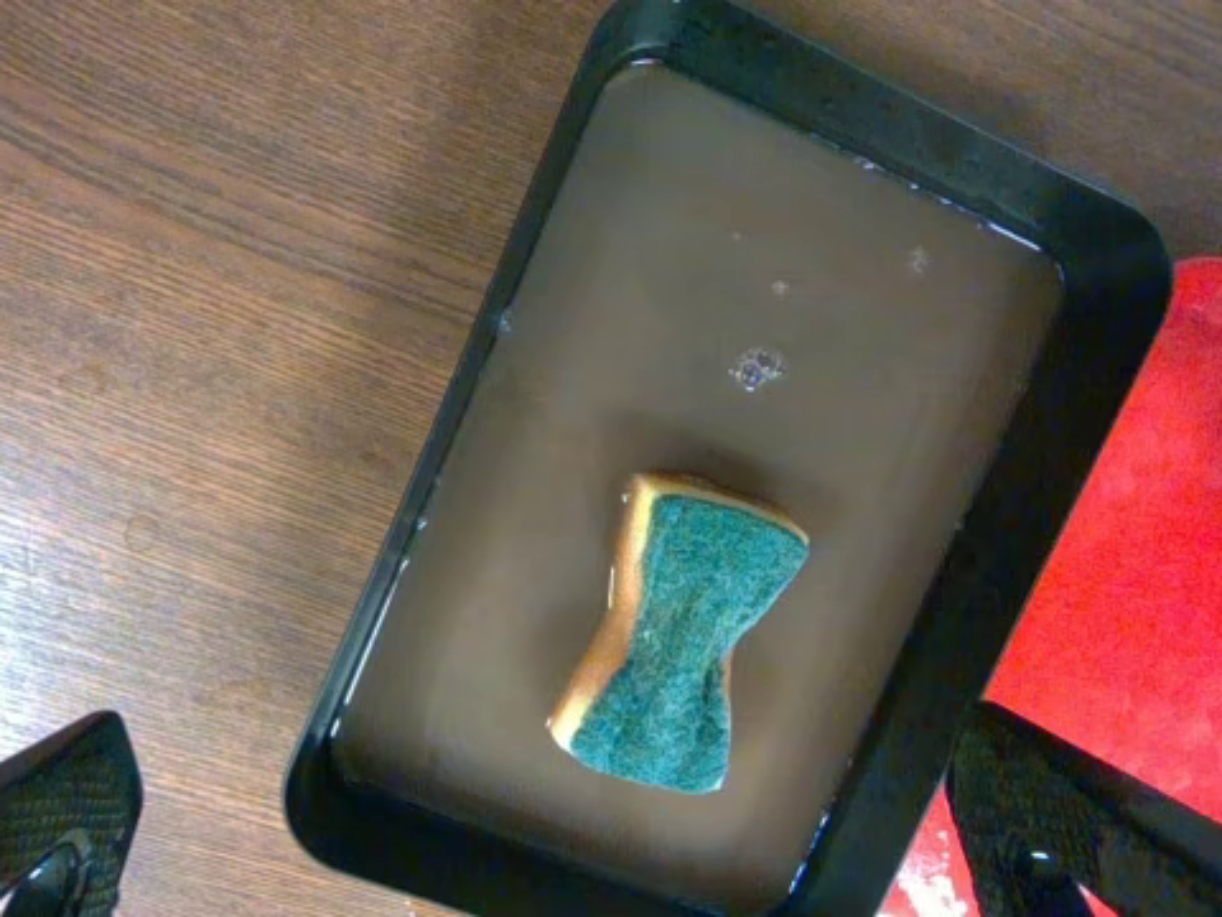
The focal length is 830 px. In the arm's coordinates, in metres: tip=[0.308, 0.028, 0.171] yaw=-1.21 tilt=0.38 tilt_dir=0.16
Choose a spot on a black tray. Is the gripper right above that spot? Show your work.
Black tray: at (380, 839)
Going straight down, the gripper lands at: (502, 518)
Error right in the picture: about -0.038 m
Error up in the picture: about -0.100 m
Picture right, in the arm's axes = (cos(yaw), sin(yaw)) = (cos(-1.21), sin(-1.21)) = (0.353, -0.936)
Picture up, in the arm's axes = (-sin(yaw), cos(yaw)) = (0.936, 0.353)
Move = error right * picture right + error up * picture up = -0.038 * (0.353, -0.936) + (-0.100) * (0.936, 0.353) = (-0.107, 0.000) m
Goal = tip + move = (0.308, 0.028) + (-0.107, 0.000) = (0.201, 0.028) m
Distance to move = sqrt((-0.107)^2 + 0.000^2) = 0.107 m
Lined up (within 0.02 m)? 0.107 >= 0.02, so no
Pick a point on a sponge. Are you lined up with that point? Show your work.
Sponge: at (709, 546)
Going straight down, the gripper lands at: (502, 518)
Error right in the picture: about 0.062 m
Error up in the picture: about -0.004 m
Picture right, in the arm's axes = (cos(yaw), sin(yaw)) = (cos(-1.21), sin(-1.21)) = (0.353, -0.936)
Picture up, in the arm's axes = (-sin(yaw), cos(yaw)) = (0.936, 0.353)
Move = error right * picture right + error up * picture up = 0.062 * (0.353, -0.936) + (-0.004) * (0.936, 0.353) = (0.018, -0.059) m
Goal = tip + move = (0.308, 0.028) + (0.018, -0.059) = (0.326, -0.031) m
Distance to move = sqrt(0.018^2 + (-0.059)^2) = 0.062 m
Lined up (within 0.02 m)? 0.062 >= 0.02, so no
